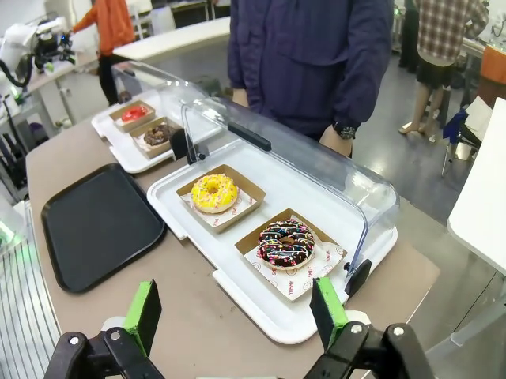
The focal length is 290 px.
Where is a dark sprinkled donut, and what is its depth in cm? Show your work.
Location: (287, 241)
Edge pixels: (258, 249), (313, 238)
Apparent size = sqrt((313 - 258)^2 + (249 - 238)^2) = 56 px
Actual size: about 9.2 cm
Depth = focal length * actual size / apparent size = 290 * 9.2 / 56 = 47.6 cm
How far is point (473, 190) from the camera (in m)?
0.562
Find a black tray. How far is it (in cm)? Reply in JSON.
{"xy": [100, 224], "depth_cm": 56.9}
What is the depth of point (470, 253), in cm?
134.7
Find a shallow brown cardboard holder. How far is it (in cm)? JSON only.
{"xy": [247, 185], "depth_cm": 59.2}
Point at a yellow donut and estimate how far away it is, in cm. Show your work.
Location: (215, 193)
Edge pixels: (192, 193), (237, 193)
Apparent size = 237 - 192 = 45 px
Actual size: about 9.0 cm
Depth = focal length * actual size / apparent size = 290 * 9.0 / 45 = 58.0 cm
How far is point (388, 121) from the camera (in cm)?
248.4
